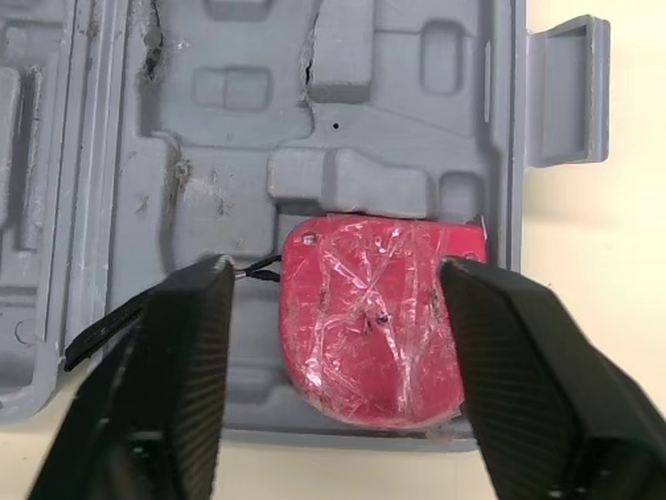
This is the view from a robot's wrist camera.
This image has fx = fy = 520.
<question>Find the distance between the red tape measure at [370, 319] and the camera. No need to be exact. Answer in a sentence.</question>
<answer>The red tape measure at [370, 319] sits 0.15 metres from the camera.</answer>
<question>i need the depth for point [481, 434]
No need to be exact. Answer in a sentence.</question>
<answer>By my estimate, point [481, 434] is 0.09 metres from the camera.</answer>
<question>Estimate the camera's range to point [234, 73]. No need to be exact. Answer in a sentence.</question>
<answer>The image puts point [234, 73] at a depth of 0.16 metres.</answer>
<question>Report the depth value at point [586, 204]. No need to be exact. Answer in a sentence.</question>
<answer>The camera sees point [586, 204] at a depth of 0.17 metres.</answer>
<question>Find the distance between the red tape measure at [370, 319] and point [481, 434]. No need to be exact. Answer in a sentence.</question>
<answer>The estimated distance from point [481, 434] to the red tape measure at [370, 319] is 0.06 metres.</answer>
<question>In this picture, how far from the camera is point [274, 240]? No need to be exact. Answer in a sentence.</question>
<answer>From where the picture was taken, point [274, 240] is about 0.16 metres away.</answer>
